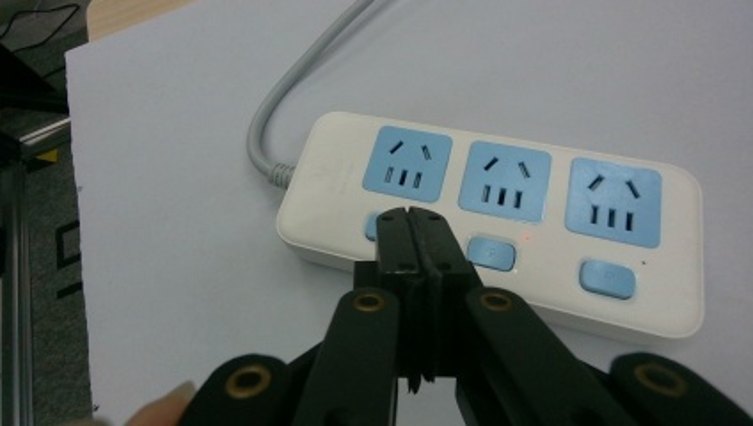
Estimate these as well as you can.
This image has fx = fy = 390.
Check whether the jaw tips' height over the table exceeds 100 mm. no
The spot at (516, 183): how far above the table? around 31 mm
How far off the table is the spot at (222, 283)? around 0 mm
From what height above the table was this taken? around 180 mm
